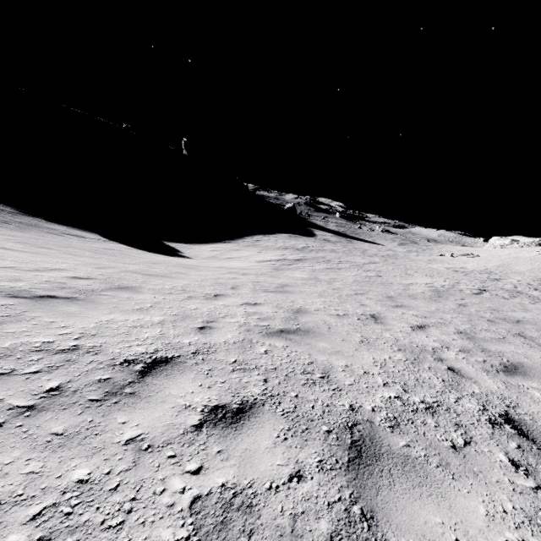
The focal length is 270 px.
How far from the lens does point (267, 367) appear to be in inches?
133

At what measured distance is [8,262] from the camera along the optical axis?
6652 mm

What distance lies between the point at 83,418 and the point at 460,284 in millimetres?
20250

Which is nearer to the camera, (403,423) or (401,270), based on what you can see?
(403,423)

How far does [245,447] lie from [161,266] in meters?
10.9

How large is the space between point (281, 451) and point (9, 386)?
229 cm

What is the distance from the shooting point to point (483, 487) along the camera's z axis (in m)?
2.12

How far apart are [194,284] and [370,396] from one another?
6262 millimetres

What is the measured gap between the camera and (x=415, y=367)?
4262 millimetres

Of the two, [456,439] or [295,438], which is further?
[456,439]

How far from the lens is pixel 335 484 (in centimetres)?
189

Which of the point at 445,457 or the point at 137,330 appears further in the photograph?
the point at 137,330

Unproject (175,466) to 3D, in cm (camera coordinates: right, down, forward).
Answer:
(-63, 130, 180)

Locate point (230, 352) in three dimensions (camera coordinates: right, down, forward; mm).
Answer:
(-530, 1088, 3570)

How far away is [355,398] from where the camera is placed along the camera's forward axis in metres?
3.04

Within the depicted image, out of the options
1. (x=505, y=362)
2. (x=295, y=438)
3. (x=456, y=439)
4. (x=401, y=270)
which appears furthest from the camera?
(x=401, y=270)

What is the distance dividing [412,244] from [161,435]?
6679 centimetres

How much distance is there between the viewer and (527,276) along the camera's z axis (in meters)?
25.6

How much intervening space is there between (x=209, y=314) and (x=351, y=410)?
3111 mm

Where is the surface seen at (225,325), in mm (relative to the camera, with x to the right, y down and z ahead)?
(-763, 935, 4566)

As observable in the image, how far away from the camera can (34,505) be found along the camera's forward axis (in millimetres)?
1425

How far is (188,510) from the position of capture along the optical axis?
5.07 feet

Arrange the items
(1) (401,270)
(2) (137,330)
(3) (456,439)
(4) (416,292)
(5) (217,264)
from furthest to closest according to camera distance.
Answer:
(1) (401,270) → (5) (217,264) → (4) (416,292) → (2) (137,330) → (3) (456,439)
